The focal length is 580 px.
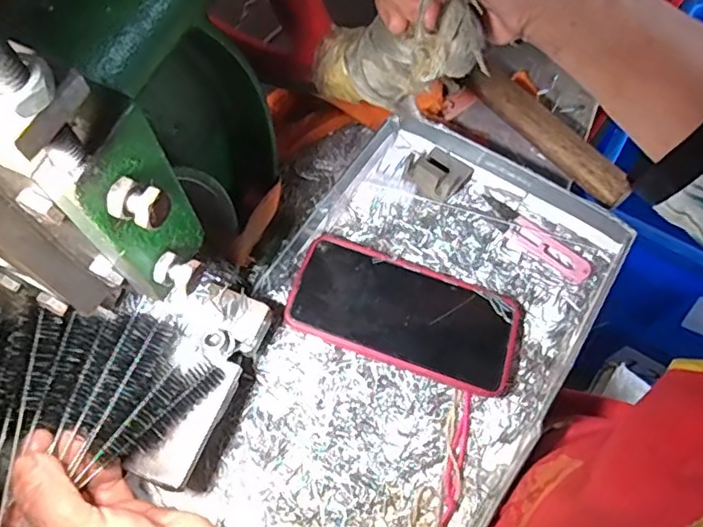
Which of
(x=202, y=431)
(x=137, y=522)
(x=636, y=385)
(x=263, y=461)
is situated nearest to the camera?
(x=137, y=522)

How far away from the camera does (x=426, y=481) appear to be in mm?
387

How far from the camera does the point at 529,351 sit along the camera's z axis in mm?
429

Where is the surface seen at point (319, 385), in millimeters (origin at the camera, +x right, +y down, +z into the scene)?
(-22, 84, 399)

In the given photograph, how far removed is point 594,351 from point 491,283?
2.223ft

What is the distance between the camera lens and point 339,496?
38.1 centimetres

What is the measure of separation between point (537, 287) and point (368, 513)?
8.17 inches

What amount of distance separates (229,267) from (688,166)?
0.927 feet

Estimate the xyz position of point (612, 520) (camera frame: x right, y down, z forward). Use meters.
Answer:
(0.122, 0.120, 0.272)

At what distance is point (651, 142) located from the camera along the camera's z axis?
33.5cm

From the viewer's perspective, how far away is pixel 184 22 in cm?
26.1

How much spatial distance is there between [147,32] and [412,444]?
298mm

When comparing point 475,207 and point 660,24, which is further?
point 475,207

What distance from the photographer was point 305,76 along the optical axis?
0.381 m

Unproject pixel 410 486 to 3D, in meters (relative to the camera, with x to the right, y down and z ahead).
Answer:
(0.039, 0.148, 0.386)

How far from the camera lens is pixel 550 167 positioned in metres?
0.493

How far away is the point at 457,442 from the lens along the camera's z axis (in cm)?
39.7

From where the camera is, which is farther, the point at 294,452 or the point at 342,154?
the point at 342,154

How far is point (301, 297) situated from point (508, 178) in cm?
19.4

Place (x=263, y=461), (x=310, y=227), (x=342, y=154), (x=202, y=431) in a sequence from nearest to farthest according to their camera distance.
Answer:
1. (x=202, y=431)
2. (x=263, y=461)
3. (x=310, y=227)
4. (x=342, y=154)

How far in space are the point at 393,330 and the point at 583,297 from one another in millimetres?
154

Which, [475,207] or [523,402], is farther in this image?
[475,207]

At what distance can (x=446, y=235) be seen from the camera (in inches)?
18.19
